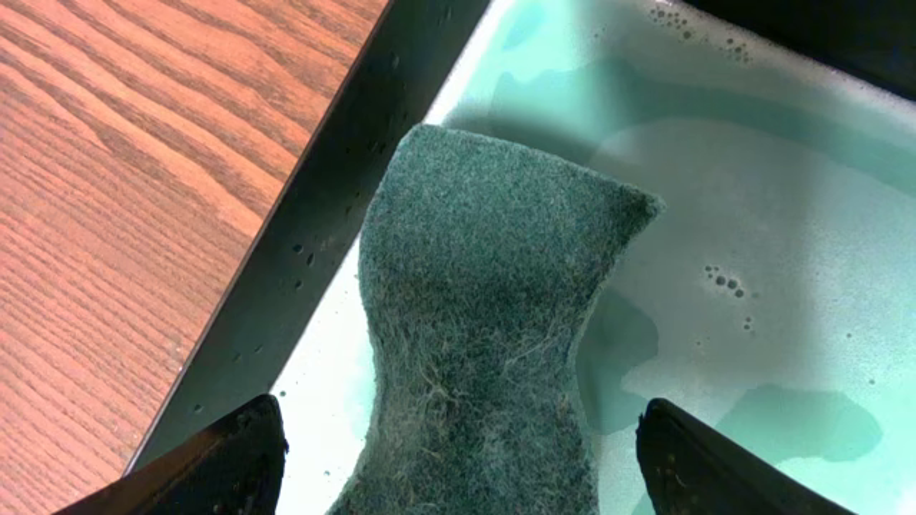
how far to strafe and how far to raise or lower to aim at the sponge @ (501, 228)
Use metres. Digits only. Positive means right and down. (0.010, -0.033)
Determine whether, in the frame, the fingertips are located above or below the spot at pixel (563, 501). above
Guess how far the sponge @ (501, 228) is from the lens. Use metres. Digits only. 0.102
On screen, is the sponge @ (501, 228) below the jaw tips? no
